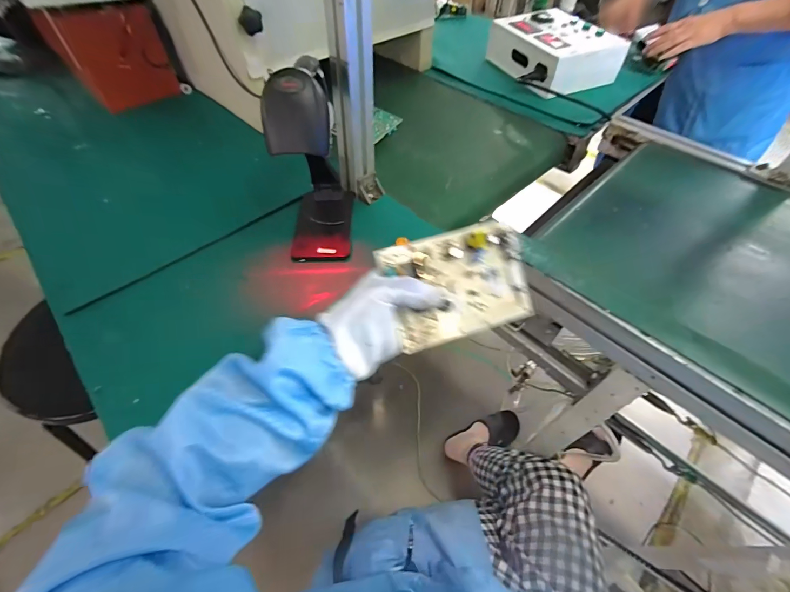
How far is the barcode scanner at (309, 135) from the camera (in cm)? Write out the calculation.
Edge pixels: (286, 67), (330, 261)
Physical size ≈ 25.0 cm
Apparent size = √((330 − 286)² + (261 − 67)²) = 199 px
Focal length ≈ 350 px
Depth = focal length × physical size / apparent size = 350 × 25.0 / 199 = 44.0 cm
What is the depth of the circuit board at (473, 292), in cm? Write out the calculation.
Edge pixels: (387, 275), (518, 234)
Physical size ≈ 13.3 cm
Apparent size = √((518 − 387)² + (275 − 234)²) = 137 px
Depth = focal length × physical size / apparent size = 350 × 13.3 / 137 = 34.0 cm
